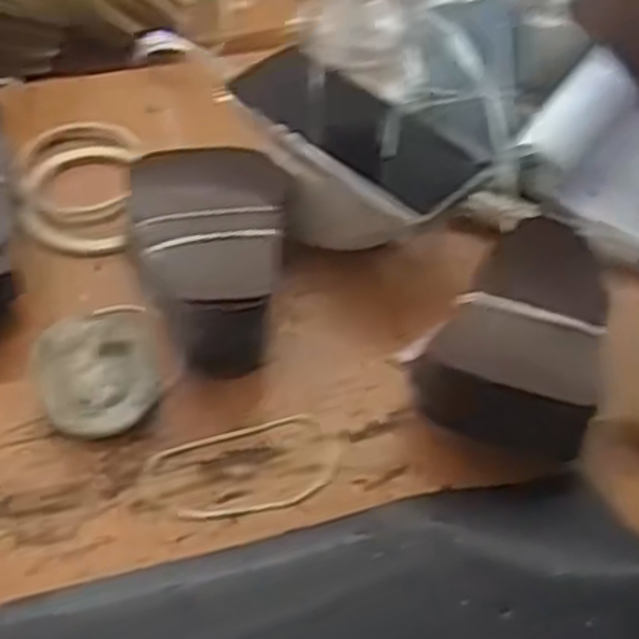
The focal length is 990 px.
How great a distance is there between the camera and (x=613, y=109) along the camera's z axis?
63.5 centimetres

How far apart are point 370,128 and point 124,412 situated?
29.9 cm

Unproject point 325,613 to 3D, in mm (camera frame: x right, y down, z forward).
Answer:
(2, 129, 432)

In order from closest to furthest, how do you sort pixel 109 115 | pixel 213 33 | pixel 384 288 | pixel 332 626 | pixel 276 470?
pixel 332 626 < pixel 276 470 < pixel 384 288 < pixel 109 115 < pixel 213 33

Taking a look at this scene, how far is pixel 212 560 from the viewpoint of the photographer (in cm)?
46.3

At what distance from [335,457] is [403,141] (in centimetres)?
28.7

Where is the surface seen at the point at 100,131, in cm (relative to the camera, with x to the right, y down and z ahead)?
(-14.6, -12.5, 65.0)

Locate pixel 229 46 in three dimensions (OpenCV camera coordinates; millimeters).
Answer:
(-72, -218, 785)

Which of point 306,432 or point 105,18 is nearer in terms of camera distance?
point 306,432

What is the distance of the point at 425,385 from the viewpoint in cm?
51.9

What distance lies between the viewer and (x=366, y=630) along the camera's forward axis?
427 millimetres

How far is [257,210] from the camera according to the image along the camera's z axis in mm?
546

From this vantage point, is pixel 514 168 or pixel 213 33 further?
pixel 213 33

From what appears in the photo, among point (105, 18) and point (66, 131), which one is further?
point (105, 18)

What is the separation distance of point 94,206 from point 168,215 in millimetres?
99

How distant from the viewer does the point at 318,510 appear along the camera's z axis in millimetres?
493

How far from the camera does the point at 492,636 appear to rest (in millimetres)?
437

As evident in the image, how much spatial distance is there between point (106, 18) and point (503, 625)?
20.54 inches

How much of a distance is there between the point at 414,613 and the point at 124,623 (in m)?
0.127

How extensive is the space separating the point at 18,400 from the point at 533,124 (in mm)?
357

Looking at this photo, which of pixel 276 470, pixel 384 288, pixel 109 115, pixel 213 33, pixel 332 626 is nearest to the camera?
pixel 332 626

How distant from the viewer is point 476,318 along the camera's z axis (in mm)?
551

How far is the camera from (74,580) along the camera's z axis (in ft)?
1.497
